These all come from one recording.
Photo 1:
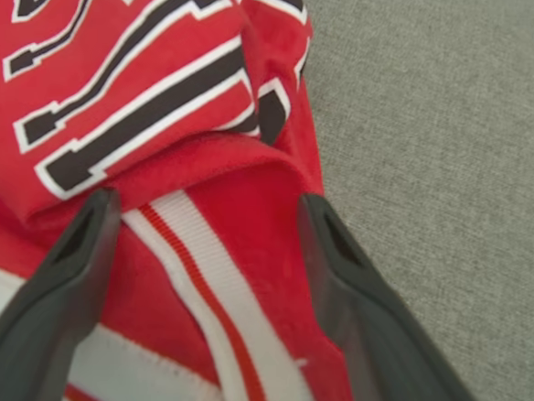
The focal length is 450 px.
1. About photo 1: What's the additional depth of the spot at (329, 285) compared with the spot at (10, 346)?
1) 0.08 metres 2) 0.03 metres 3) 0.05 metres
2
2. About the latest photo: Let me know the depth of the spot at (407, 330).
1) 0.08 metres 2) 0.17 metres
1
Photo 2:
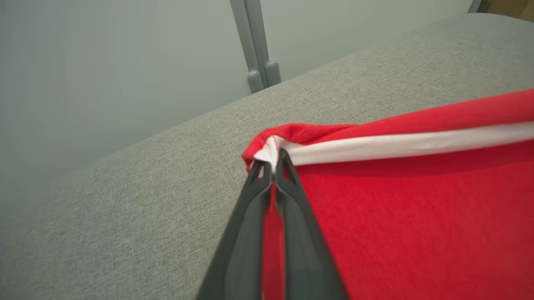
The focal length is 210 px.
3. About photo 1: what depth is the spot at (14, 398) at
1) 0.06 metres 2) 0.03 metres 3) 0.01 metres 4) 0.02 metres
1
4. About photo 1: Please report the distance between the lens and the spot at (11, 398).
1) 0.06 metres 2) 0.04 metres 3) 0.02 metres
1
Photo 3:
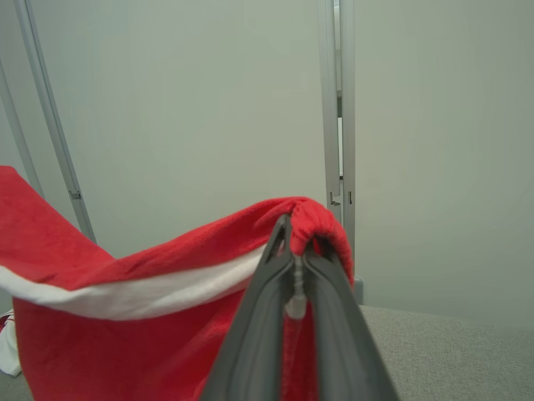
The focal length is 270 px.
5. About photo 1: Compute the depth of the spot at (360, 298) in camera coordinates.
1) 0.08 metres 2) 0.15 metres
1
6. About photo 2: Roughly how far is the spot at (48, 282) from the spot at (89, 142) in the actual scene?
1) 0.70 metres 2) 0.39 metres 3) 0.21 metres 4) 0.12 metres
2
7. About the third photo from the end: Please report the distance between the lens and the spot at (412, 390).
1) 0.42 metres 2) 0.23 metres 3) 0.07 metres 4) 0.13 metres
3
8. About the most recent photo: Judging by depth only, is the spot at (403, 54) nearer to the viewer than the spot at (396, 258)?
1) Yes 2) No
1
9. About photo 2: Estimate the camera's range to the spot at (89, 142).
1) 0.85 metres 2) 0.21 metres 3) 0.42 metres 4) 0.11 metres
3
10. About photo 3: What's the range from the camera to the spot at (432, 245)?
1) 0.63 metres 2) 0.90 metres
1
